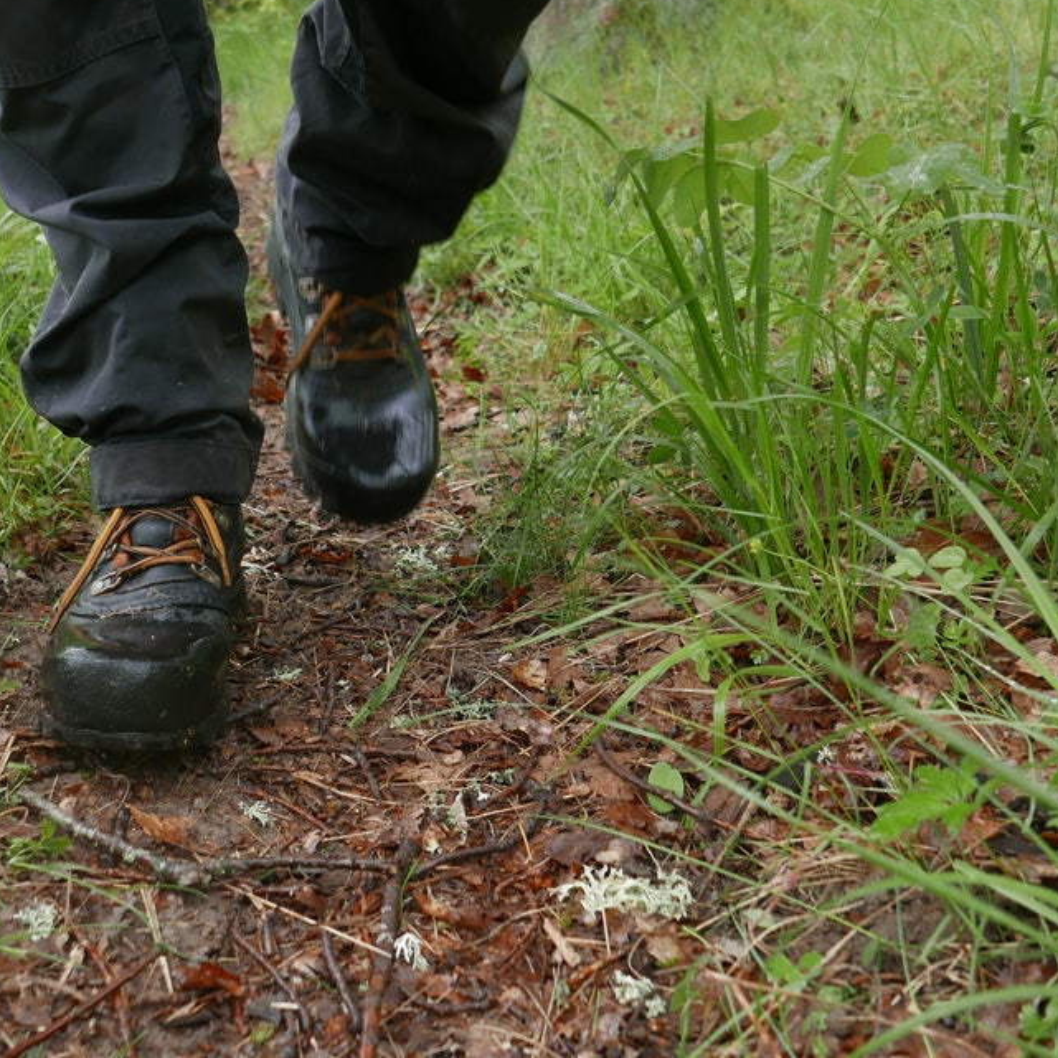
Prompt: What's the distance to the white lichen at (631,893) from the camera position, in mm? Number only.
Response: 672

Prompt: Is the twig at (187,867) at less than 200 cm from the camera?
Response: yes

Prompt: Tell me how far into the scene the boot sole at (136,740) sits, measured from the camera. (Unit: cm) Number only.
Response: 78.2

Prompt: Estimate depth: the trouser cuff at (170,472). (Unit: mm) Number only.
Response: 874

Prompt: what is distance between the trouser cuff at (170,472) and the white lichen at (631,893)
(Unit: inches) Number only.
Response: 15.3

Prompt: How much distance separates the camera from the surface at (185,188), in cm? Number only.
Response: 87.8

